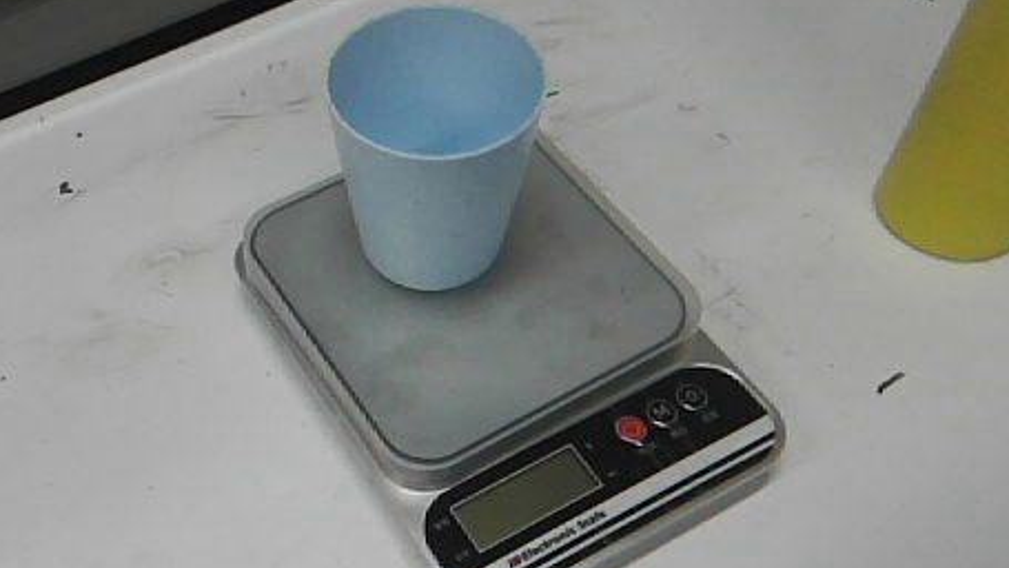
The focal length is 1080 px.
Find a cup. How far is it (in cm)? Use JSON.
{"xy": [440, 85], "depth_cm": 40.2}
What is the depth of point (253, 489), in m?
0.425
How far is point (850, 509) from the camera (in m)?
0.412
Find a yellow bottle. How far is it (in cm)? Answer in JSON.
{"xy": [985, 147], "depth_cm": 43.1}
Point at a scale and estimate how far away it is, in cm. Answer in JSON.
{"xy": [546, 413], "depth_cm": 39.9}
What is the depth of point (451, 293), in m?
0.424
